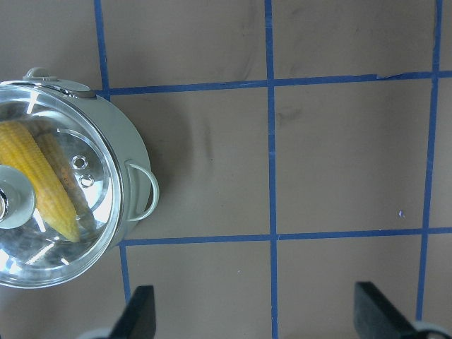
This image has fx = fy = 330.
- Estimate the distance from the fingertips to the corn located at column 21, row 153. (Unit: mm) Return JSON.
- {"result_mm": 379}
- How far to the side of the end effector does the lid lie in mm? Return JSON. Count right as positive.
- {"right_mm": -233}
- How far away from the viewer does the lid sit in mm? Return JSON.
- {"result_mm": 429}
